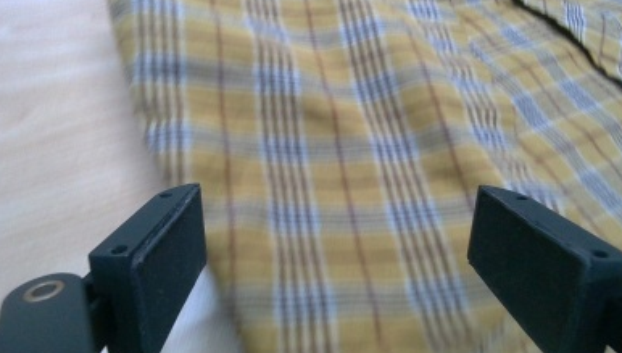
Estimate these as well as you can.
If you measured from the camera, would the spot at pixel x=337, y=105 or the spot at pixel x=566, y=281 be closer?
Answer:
the spot at pixel x=566, y=281
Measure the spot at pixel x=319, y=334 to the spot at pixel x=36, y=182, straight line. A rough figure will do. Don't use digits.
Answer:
one hundred twenty-seven millimetres
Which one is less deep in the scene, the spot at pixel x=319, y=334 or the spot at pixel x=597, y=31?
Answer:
the spot at pixel x=319, y=334
